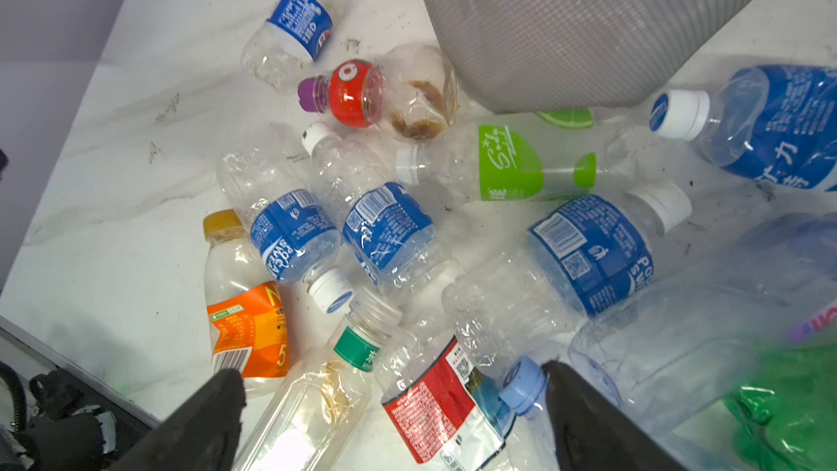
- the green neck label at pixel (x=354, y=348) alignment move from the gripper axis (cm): left 2.4 / down 12.3
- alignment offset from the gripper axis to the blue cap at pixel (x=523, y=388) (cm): right 8.6 / down 11.1
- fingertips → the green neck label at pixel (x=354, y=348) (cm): 16.8
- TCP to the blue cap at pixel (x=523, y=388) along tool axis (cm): 7.4
